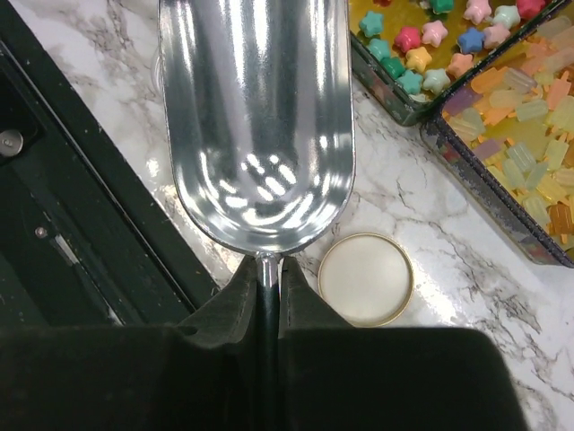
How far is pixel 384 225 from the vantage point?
1.087 ft

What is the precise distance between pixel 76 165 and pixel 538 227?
432mm

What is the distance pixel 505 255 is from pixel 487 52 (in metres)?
0.189

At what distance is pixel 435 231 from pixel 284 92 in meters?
0.260

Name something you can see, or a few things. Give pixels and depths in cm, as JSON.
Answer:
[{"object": "empty scoop", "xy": [256, 117], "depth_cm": 11.3}, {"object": "candies", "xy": [411, 39], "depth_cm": 32.6}]

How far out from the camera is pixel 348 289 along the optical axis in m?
0.328

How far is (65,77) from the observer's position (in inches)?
14.85

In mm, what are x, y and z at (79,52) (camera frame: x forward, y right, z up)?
(376, -227, 178)

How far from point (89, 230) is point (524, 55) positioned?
450 mm

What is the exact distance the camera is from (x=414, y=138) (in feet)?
1.099

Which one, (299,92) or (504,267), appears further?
(504,267)

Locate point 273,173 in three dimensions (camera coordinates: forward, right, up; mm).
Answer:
(115, -5, 14)

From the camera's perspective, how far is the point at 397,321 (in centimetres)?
32.4

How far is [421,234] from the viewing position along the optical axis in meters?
0.327

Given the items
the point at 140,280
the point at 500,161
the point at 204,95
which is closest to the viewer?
the point at 204,95

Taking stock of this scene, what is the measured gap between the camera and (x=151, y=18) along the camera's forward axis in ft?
1.217

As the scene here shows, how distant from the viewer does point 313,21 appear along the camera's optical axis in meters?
0.109

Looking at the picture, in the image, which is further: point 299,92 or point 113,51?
point 113,51
